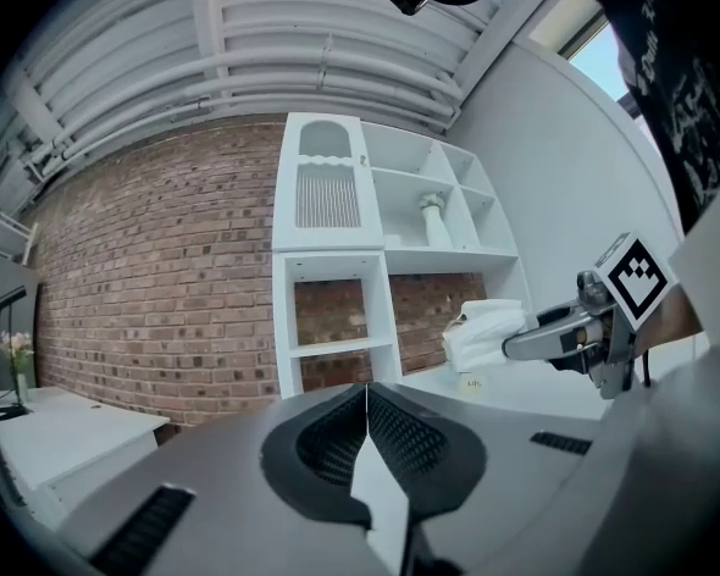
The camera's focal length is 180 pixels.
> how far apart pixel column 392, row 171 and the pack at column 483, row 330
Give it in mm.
638 millimeters
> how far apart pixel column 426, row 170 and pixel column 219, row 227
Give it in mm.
1042 millimeters
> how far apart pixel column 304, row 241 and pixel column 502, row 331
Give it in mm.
443 millimeters
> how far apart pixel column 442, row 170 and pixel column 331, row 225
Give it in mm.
638 millimeters
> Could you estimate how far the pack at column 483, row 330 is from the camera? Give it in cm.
18 centimeters
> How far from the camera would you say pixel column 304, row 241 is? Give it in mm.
453 millimeters
